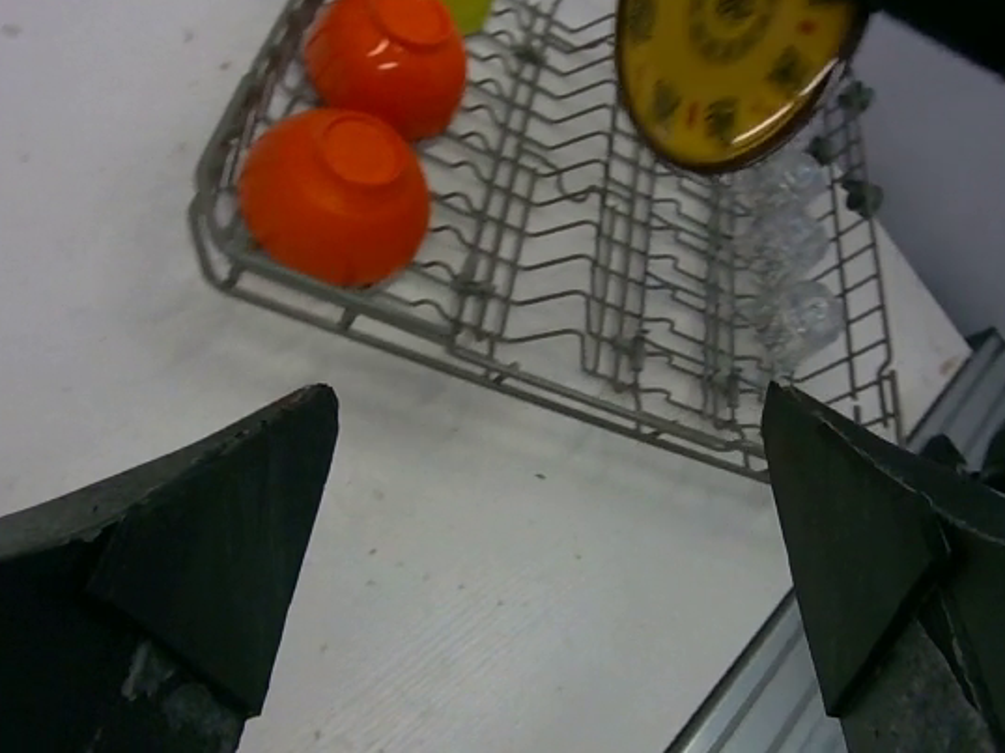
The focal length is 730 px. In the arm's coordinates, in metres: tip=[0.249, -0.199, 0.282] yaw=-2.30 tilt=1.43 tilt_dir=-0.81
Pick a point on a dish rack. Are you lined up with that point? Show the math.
Dish rack: pixel (538, 286)
Where the gripper would land if lowered straight down: (294, 623)
Gap right in the image ~ 0.116 m
Gap up in the image ~ 0.223 m
Image right, in the arm's axes = (cos(yaw), sin(yaw)) = (cos(-2.30), sin(-2.30)) = (-0.666, -0.746)
Image up, in the arm's axes = (-sin(yaw), cos(yaw)) = (0.746, -0.666)
Move = gap right * image right + gap up * image up = 0.116 * (-0.666, -0.746) + 0.223 * (0.746, -0.666) = (0.089, -0.235) m
Goal = tip + move = (0.249, -0.199) + (0.089, -0.235) = (0.338, -0.434) m
Length of the move = sqrt(0.089**2 + (-0.235)**2) = 0.251 m
Lined up (within 0.02 m)? 0.251 >= 0.02, so no
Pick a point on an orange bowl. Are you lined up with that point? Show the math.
Orange bowl: pixel (331, 184)
Where the gripper would land if lowered straight down: (294, 623)
Gap right in the image ~ -0.035 m (measured in the arm's xy plane; from this camera angle, the point appears right of the landing spot)
Gap up in the image ~ 0.205 m
Image right, in the arm's axes = (cos(yaw), sin(yaw)) = (cos(-2.30), sin(-2.30)) = (-0.666, -0.746)
Image up, in the arm's axes = (-sin(yaw), cos(yaw)) = (0.746, -0.666)
Move = gap right * image right + gap up * image up = -0.035 * (-0.666, -0.746) + 0.205 * (0.746, -0.666) = (0.176, -0.110) m
Goal = tip + move = (0.249, -0.199) + (0.176, -0.110) = (0.425, -0.309) m
Length of the move = sqrt(0.176**2 + (-0.110)**2) = 0.208 m
Lined up (within 0.02 m)? 0.208 >= 0.02, so no
